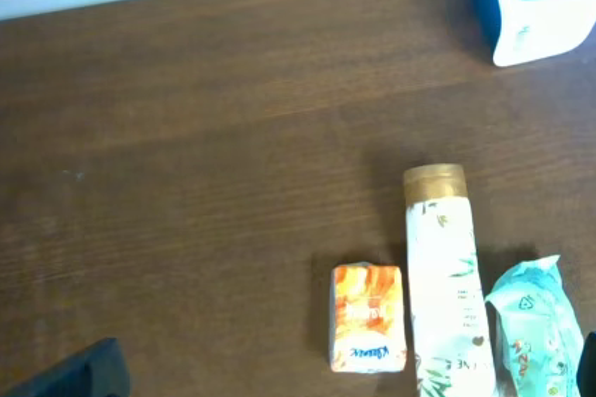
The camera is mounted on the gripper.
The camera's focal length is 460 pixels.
**Counting pixel columns from the left edge, does the small orange packet at (369, 348) sit in a higher-numbered column than the teal packet at (538, 338)?
(a) yes
(b) no**
b

**The teal packet at (538, 338) is not as close as the small orange packet at (369, 348) to which side edge of the photo, right or left?
(a) left
(b) right**
a

